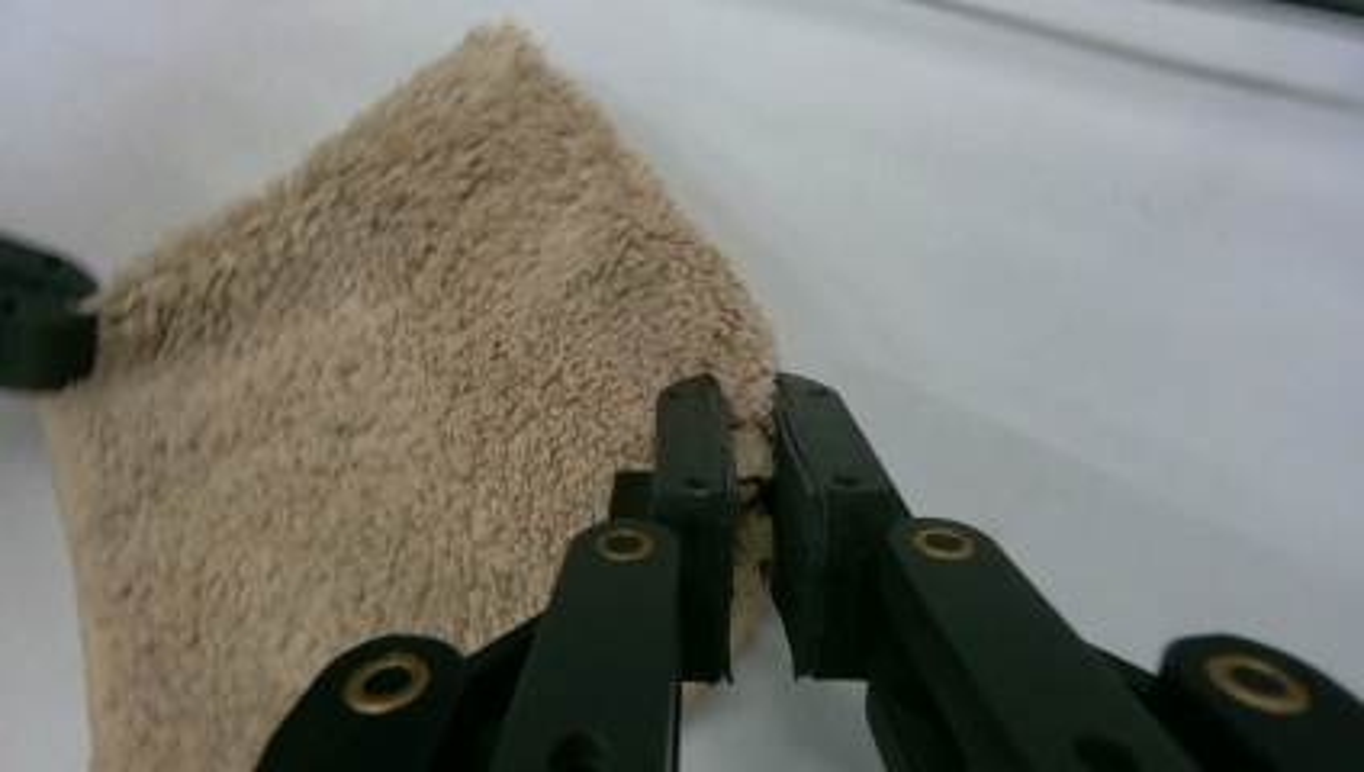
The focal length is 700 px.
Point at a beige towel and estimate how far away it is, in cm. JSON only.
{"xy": [349, 429], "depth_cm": 12.5}
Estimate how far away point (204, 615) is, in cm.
10.5
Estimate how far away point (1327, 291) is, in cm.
12.6
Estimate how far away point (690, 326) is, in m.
0.12
